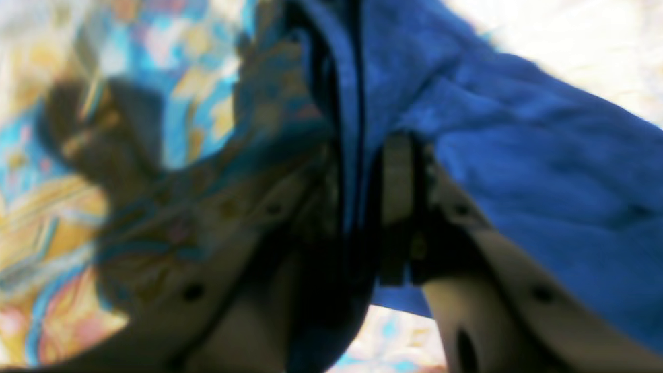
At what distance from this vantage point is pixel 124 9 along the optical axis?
0.144 metres

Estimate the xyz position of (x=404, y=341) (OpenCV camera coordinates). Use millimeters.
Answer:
(45, 93, 218)

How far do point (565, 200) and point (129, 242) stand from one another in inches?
9.25

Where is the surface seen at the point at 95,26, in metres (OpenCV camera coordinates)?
(-0.086, -0.059, 0.144)

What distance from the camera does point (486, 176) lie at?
0.193m

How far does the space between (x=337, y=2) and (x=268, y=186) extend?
3.32 inches

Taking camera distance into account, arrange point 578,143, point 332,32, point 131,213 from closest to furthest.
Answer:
point 332,32 < point 131,213 < point 578,143

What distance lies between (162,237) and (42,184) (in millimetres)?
47

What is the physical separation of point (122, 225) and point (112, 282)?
1.03 inches

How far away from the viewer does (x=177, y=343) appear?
0.185 ft

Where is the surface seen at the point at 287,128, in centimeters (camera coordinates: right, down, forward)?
(-1.9, -2.5, 16.4)

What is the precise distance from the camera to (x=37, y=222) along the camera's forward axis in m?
0.158

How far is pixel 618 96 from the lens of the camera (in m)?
0.208

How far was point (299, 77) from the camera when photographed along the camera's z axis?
0.155m

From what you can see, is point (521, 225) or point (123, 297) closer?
point (123, 297)

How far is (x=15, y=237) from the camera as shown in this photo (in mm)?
158

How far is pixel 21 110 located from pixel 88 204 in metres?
0.041

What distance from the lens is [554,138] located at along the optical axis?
0.634 feet

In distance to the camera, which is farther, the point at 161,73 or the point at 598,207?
the point at 598,207

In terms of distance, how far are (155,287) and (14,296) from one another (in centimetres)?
5.1

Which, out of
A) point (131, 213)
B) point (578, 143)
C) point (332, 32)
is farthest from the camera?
point (578, 143)

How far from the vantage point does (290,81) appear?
0.157 meters

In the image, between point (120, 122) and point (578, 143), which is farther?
point (578, 143)
